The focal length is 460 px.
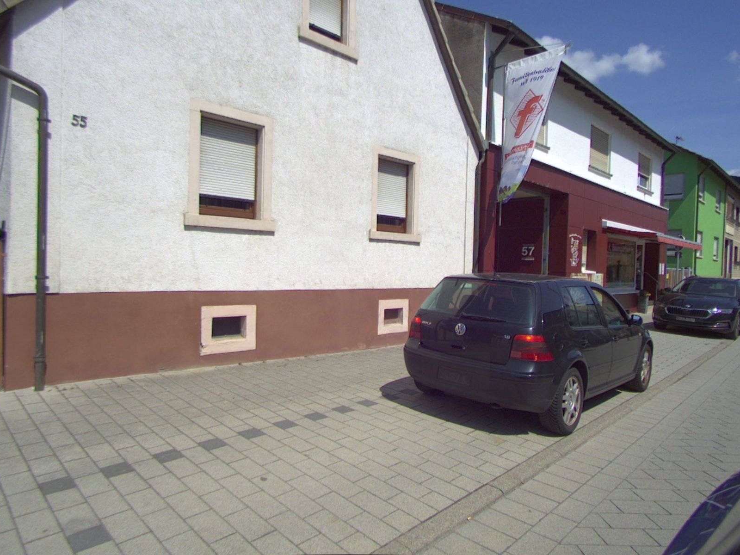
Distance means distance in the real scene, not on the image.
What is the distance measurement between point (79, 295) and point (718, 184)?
33.6 meters

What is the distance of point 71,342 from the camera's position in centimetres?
487

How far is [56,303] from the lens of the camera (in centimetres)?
478

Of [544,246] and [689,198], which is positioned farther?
[689,198]

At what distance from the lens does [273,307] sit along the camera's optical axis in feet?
21.6

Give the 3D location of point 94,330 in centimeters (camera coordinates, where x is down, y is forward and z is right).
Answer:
(57, 503, -309)

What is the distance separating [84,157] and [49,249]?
104cm

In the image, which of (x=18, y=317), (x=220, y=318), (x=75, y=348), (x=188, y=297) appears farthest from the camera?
(x=220, y=318)

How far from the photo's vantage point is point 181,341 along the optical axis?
5703 millimetres

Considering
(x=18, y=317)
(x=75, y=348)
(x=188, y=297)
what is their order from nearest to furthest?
(x=18, y=317) < (x=75, y=348) < (x=188, y=297)

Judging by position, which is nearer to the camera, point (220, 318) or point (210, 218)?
point (210, 218)

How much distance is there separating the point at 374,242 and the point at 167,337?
12.2 ft

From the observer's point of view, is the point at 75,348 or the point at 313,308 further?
the point at 313,308

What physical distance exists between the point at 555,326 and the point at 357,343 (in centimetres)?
404

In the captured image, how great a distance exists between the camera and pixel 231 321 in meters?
6.32

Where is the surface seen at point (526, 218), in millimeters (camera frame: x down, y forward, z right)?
(-1661, 13635, 4557)

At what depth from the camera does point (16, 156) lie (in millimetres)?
4496

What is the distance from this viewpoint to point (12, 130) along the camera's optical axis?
447 centimetres

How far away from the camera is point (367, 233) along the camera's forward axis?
7.78 meters

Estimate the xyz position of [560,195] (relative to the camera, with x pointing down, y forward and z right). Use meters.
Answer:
(-2.27, 13.43, 5.46)

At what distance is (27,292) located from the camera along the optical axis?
15.1 feet

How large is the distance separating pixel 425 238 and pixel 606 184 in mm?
8695

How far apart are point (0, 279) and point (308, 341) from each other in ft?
12.7
